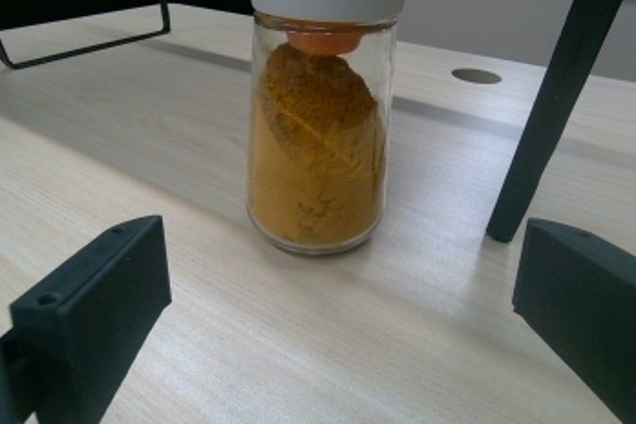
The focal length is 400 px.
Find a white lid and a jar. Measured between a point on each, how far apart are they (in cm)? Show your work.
White lid: pixel (339, 8), depth ~ 12.7 cm
Jar: pixel (320, 55), depth ~ 13.8 cm
Difference in the image plane ~ 1.2 cm
Depth difference = 13.8 - 12.7 = 1.1 cm
Distance = sqrt(difference in the image plane**2 + depth difference**2) = sqrt(1.2**2 + 1.1**2) = 1.6 cm
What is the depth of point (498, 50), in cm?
133.9
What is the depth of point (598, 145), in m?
0.275
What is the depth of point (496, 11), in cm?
128.6
